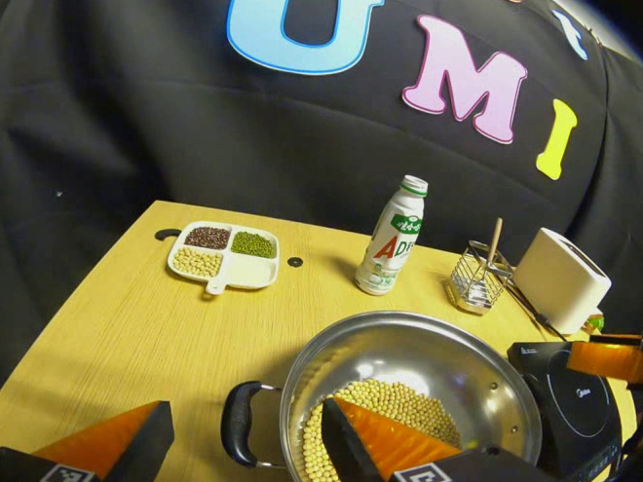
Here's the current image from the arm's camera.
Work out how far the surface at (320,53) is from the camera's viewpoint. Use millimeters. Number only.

527

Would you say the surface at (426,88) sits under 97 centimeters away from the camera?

Yes.

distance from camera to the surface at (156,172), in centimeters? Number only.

56.2

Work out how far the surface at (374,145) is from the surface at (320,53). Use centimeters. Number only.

25.7

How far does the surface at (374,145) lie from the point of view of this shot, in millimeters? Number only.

665

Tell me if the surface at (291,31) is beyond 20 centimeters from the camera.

Yes.

